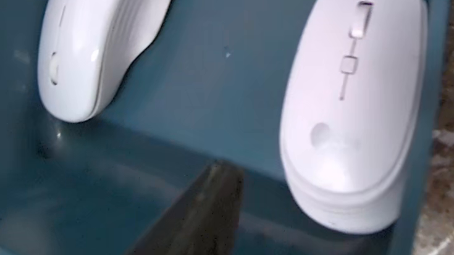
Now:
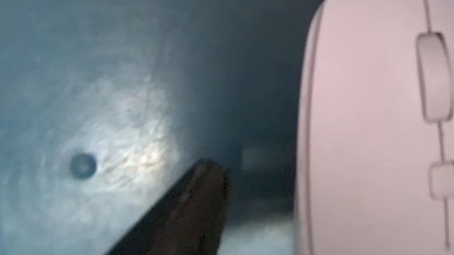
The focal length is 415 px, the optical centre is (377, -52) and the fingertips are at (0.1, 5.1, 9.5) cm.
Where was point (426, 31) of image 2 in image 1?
[364, 1]
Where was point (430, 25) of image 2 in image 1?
out of view
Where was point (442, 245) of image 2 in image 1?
[339, 97]
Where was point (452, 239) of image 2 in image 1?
[345, 95]
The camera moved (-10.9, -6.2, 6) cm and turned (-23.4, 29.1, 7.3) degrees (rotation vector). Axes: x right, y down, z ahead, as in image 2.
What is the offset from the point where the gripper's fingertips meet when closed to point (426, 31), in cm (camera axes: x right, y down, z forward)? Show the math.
Match in image 1: (364, 1)
Lens distortion: small
Without the rotation = (364, 1) rotated by (23.4, -29.1, -7.3) degrees = (118, -164)
Parallax in x = 118 - 426 = -308 px
Pixels from centre = 118 - 377 = -259 px
Depth = (focal length * move right - pixels from centre * move ahead) / parallax = (415 * (-10.9) - (-259) * 6) / (-308) = (-4523.5 - (-1554)) / (-308) = -2969.5 / (-308) = 9.6 cm
Right of the camera = (x - centre x) * depth / focal length = (426 - 377) * 9.6 / 415 = 1.1 cm
Down from the camera = (y - centre y) * depth / focal length = (31 - (-52)) * 9.6 / 415 = 1.9 cm
Offset = (right, down, depth) - fingertips = (1.1, 1.9, 9.6) - (0.1, 5.1, 9.5) = (1.0, -3.2, 0.1) cm
Is that point where the fingertips would close? no
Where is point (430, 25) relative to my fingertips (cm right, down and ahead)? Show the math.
Match in image 1: out of view, so can't triangulate
Estimated depth: about 9.3 cm
Right of the camera = (x - centre x) * depth / focal length = (430 - 377) * 9.3 / 415 = 1.2 cm
Down from the camera = (y - centre y) * depth / focal length = (25 - (-52)) * 9.3 / 415 = 1.7 cm
Offset = (right, down, depth) - fingertips = (1.2, 1.7, 9.3) - (0.1, 5.1, 9.5) = (1.1, -3.4, -0.2) cm
Is that point where the fingertips would close? no
